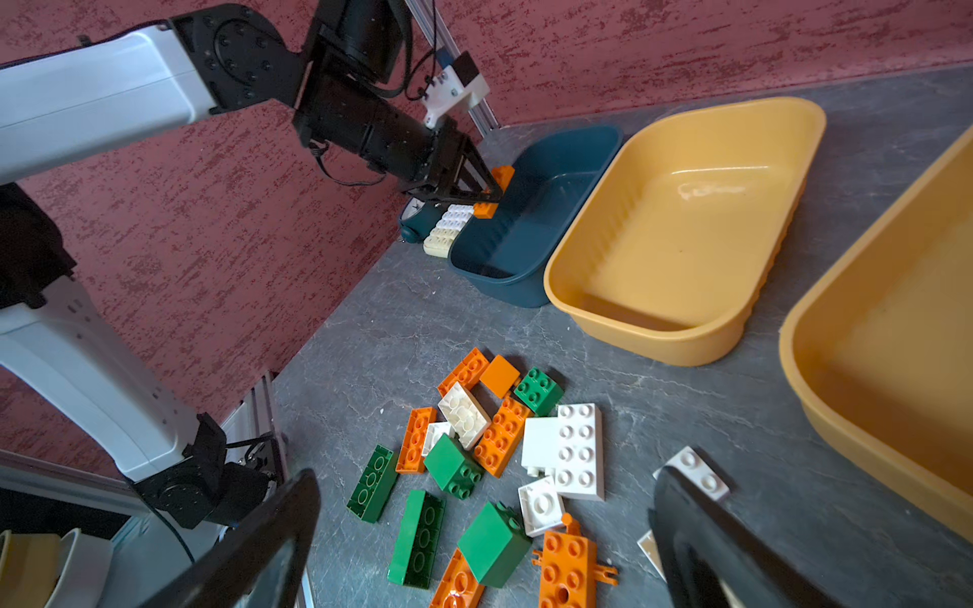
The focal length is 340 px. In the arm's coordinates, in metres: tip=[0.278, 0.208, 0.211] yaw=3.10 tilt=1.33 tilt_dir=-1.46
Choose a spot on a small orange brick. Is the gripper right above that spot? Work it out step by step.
Small orange brick: at (468, 372)
Going straight down, the gripper lands at: (652, 605)
Gap right in the image ≈ -0.130 m
Gap up in the image ≈ 0.199 m
Image right, in the arm's axes = (cos(yaw), sin(yaw)) = (cos(3.10), sin(3.10)) = (-0.999, 0.042)
Image up, in the arm's axes = (-sin(yaw), cos(yaw)) = (-0.042, -0.999)
Move = gap right × image right + gap up × image up = -0.130 × (-0.999, 0.042) + 0.199 × (-0.042, -0.999) = (0.122, -0.204) m
New position = tip + move = (0.278, 0.208) + (0.122, -0.204) = (0.400, 0.004) m
Length of the move = √(0.122² + (-0.204)²) = 0.238 m
Lined up (within 0.02 m)? 0.238 ≥ 0.02, so no
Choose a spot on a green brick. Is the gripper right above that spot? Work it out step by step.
Green brick: at (410, 568)
Going straight down, the gripper lands at: (652, 605)
Gap right in the image ≈ -0.177 m
Gap up in the image ≈ 0.031 m
Image right, in the arm's axes = (cos(yaw), sin(yaw)) = (cos(3.10), sin(3.10)) = (-0.999, 0.042)
Image up, in the arm's axes = (-sin(yaw), cos(yaw)) = (-0.042, -0.999)
Move = gap right × image right + gap up × image up = -0.177 × (-0.999, 0.042) + 0.031 × (-0.042, -0.999) = (0.176, -0.038) m
New position = tip + move = (0.278, 0.208) + (0.176, -0.038) = (0.454, 0.170) m
Length of the move = √(0.176² + (-0.038)²) = 0.180 m
Lined up (within 0.02 m)? 0.180 ≥ 0.02, so no
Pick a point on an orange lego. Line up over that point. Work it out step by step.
Orange lego: at (410, 454)
Going straight down, the gripper lands at: (652, 605)
Gap right in the image ≈ -0.205 m
Gap up in the image ≈ 0.129 m
Image right, in the arm's axes = (cos(yaw), sin(yaw)) = (cos(3.10), sin(3.10)) = (-0.999, 0.042)
Image up, in the arm's axes = (-sin(yaw), cos(yaw)) = (-0.042, -0.999)
Move = gap right × image right + gap up × image up = -0.205 × (-0.999, 0.042) + 0.129 × (-0.042, -0.999) = (0.199, -0.137) m
New position = tip + move = (0.278, 0.208) + (0.199, -0.137) = (0.477, 0.071) m
Length of the move = √(0.199² + (-0.137)²) = 0.242 m
Lined up already (within 0.02 m)? 0.242 ≥ 0.02, so no
